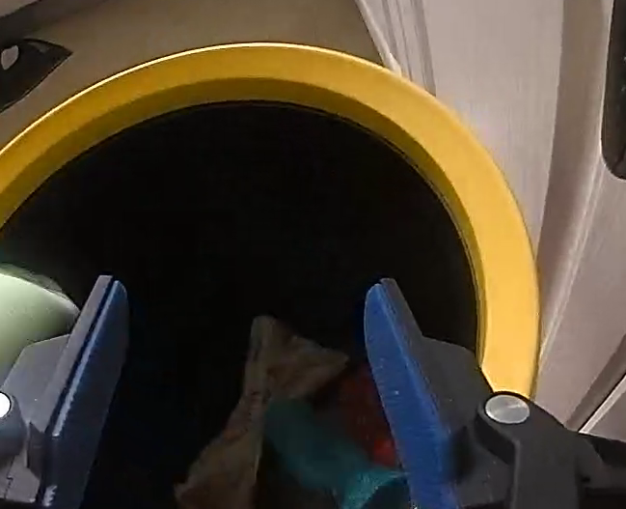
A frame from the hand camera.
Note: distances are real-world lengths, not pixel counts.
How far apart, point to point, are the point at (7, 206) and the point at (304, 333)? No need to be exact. about 0.22 m
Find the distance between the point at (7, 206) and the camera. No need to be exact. about 0.27 m
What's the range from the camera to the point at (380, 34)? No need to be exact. about 0.76 m
